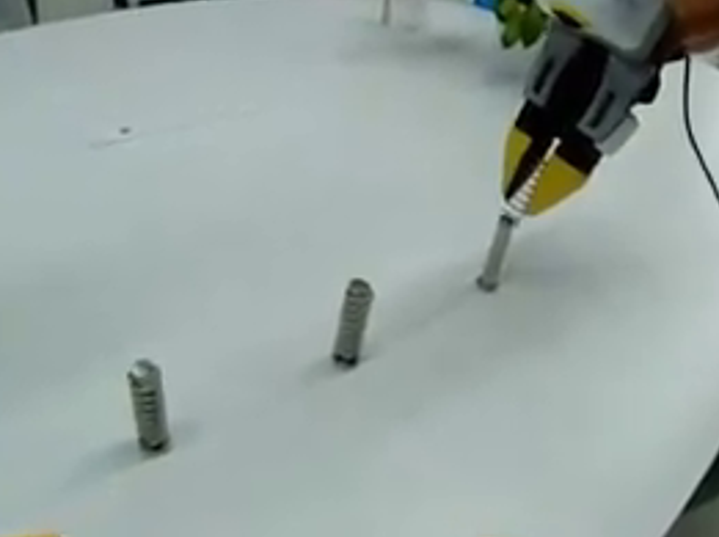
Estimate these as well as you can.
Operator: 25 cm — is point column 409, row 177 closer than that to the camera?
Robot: no
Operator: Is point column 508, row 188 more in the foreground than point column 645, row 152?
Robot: yes
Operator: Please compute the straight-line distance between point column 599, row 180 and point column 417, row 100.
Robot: 25.7 cm
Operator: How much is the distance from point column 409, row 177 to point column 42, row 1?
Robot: 269.4 cm
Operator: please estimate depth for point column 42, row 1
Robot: 235.7 cm
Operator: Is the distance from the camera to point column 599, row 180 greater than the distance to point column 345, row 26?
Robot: no
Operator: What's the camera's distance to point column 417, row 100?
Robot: 74.2 cm
